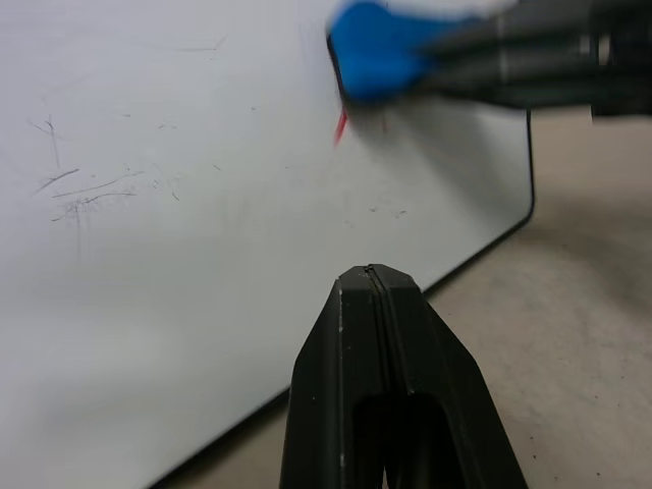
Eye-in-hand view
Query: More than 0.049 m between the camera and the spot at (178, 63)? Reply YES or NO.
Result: YES
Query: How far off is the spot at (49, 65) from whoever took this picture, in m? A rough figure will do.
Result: 0.09
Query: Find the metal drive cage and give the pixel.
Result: no metal drive cage in this image
